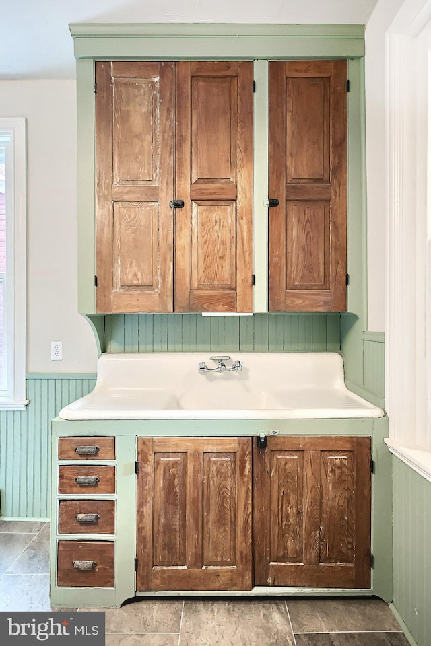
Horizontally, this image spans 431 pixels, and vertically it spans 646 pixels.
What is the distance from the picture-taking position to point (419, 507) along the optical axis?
1640mm

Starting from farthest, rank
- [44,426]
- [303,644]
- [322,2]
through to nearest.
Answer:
[44,426] > [322,2] > [303,644]

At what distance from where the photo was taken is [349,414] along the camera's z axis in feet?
6.33

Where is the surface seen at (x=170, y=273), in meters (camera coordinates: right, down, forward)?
(-0.22, -0.24, 2.21)

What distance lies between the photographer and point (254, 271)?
2.21 meters

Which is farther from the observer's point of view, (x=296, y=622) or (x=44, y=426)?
(x=44, y=426)

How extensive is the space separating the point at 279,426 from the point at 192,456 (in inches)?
15.2

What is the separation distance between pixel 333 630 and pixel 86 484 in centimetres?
112

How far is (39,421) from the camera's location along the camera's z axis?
2.67 m

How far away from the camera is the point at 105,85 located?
2.18 metres

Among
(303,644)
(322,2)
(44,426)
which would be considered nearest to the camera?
(303,644)

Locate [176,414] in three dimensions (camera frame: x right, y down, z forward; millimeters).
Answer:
(-164, 383, 1909)

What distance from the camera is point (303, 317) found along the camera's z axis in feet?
8.32

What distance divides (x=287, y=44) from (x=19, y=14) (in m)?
1.22

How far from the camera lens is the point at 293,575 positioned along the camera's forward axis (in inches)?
75.7

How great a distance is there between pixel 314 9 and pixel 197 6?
52 cm

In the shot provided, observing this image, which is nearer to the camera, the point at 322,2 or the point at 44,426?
the point at 322,2

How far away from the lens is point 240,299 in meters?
2.21

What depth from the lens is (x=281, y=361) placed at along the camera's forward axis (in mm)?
2469

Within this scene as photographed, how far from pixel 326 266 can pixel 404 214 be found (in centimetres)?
46

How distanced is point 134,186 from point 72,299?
83cm

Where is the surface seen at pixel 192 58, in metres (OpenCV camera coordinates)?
(-0.11, -1.25, 2.16)

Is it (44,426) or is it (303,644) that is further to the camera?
(44,426)
